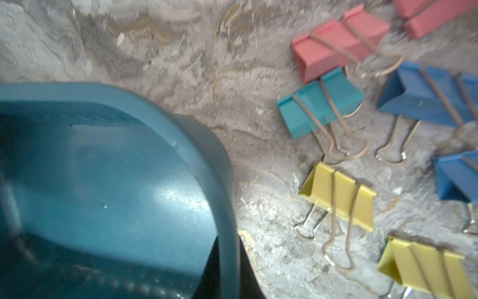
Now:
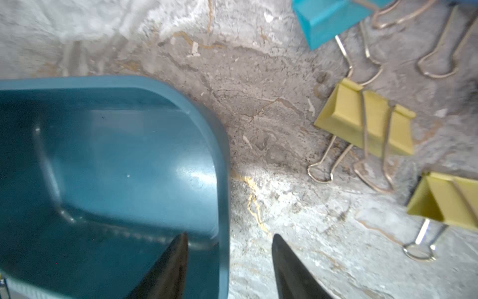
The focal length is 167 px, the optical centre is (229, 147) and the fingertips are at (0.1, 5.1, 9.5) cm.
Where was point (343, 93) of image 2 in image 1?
[318, 174]
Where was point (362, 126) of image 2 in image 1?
[332, 207]
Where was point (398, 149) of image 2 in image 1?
[361, 227]
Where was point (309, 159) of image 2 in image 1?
[296, 220]
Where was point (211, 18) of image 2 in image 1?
[215, 107]
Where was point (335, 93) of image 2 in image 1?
[313, 175]
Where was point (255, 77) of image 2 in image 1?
[250, 153]
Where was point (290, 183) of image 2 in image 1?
[280, 238]
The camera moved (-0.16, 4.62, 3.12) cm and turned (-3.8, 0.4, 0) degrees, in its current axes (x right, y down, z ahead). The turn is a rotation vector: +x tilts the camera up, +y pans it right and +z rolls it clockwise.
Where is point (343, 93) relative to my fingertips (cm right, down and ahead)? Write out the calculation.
Same point in image 1: (318, 174)
Lens distortion: small, but non-square pixels can throw off triangulation
Depth ≈ 11.1 cm
Right of the camera ≈ 7.5 cm
Down from the camera ≈ -3.4 cm
Offset = (right, down, depth) − fingertips = (7.5, -3.4, 11.1) − (0.1, 5.1, 9.5) = (7.4, -8.5, 1.6) cm
Would the fingertips close on that exact spot? no
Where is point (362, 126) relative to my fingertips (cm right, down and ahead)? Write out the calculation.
Same point in image 1: (332, 207)
Lens distortion: small, but non-square pixels can throw off triangulation
Depth ≈ 10.3 cm
Right of the camera = (x − centre x) × depth ÷ focal length = (362 − 229) × 10.3 ÷ 167 = 8.2 cm
Down from the camera = (y − centre y) × depth ÷ focal length = (126 − 147) × 10.3 ÷ 167 = -1.3 cm
Offset = (right, down, depth) − fingertips = (8.2, -1.3, 10.3) − (0.1, 5.1, 9.5) = (8.1, -6.4, 0.8) cm
Would the fingertips close on that exact spot? no
